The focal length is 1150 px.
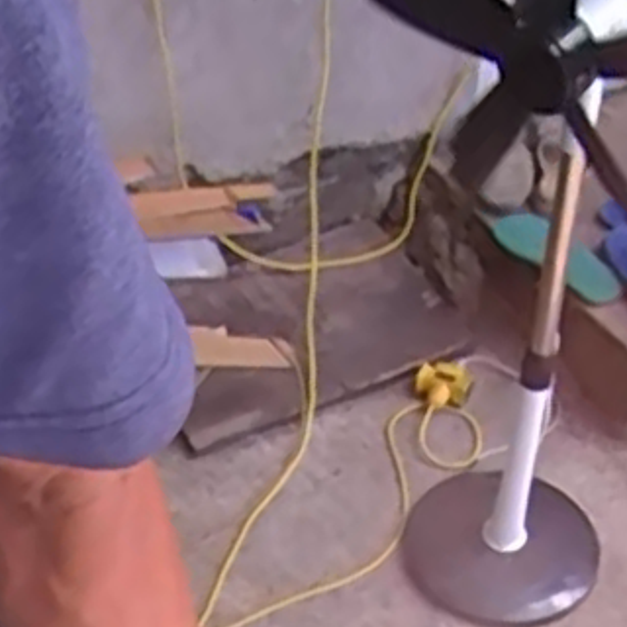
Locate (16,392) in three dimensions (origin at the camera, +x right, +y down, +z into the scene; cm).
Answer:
(-7.9, 2.2, 31.0)

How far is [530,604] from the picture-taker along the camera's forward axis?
157.7cm

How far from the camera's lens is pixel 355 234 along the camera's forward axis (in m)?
2.159

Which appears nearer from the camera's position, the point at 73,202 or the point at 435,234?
the point at 73,202

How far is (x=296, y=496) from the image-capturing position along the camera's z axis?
168.7 cm

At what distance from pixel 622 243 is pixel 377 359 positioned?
443mm

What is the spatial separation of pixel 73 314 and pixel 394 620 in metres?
1.320

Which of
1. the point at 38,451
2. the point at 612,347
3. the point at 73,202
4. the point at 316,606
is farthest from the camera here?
the point at 612,347

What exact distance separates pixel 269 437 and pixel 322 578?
0.906 ft

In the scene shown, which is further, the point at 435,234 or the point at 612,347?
the point at 435,234

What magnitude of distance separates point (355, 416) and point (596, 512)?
0.402 metres

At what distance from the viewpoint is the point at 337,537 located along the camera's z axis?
163.7 centimetres

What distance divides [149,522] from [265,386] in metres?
1.397

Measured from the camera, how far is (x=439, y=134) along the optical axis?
2.079m

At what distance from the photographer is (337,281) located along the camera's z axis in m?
2.012

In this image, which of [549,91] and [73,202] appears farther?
[549,91]

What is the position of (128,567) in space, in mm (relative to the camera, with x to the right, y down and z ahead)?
(-68, 93, 415)

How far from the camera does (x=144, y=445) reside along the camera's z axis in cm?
32.9

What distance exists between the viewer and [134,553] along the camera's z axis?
1.367 feet

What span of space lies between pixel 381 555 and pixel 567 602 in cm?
26.9

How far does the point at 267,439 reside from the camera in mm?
1782

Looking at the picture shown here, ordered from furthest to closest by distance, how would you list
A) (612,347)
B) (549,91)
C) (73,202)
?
(612,347) > (549,91) > (73,202)

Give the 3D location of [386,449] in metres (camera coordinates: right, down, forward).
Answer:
(0.115, 0.213, 1.776)
